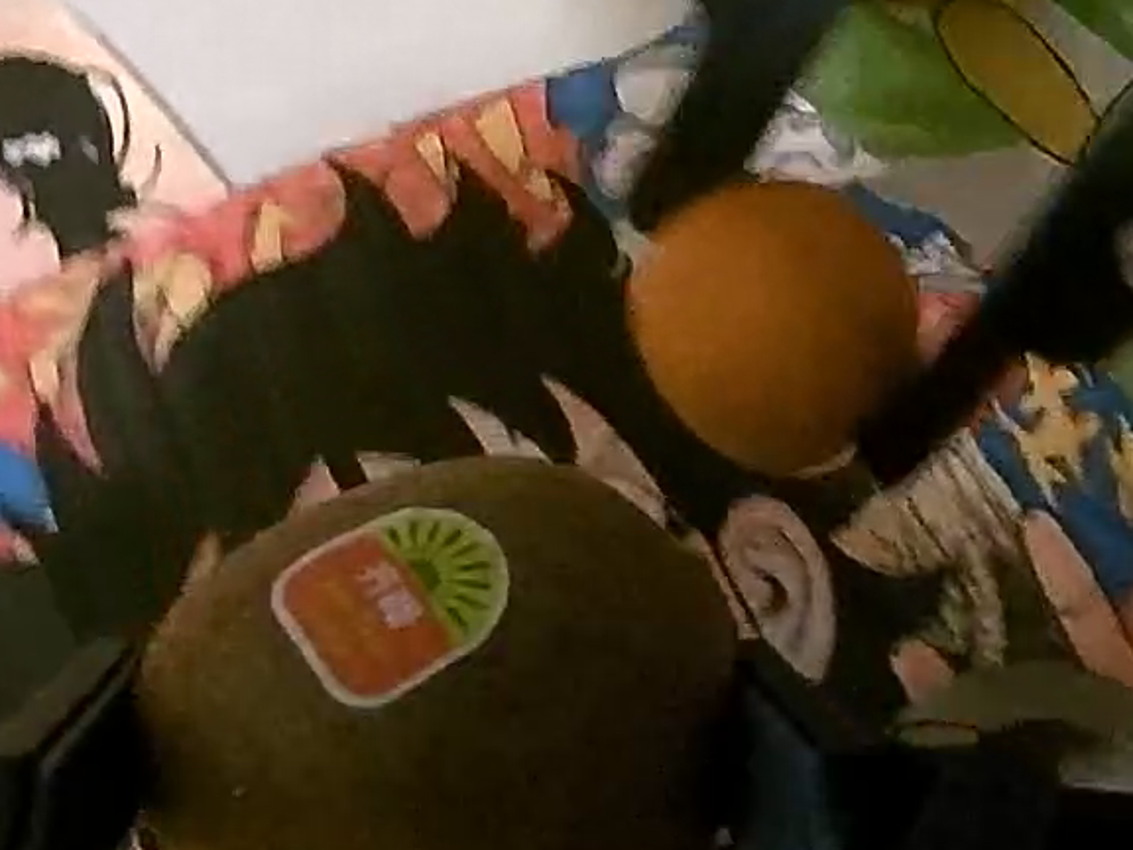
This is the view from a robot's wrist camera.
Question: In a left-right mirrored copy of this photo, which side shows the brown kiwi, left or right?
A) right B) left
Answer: A

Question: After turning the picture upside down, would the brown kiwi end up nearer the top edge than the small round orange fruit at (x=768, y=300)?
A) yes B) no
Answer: A

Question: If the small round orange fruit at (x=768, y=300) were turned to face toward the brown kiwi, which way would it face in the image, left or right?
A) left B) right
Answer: A

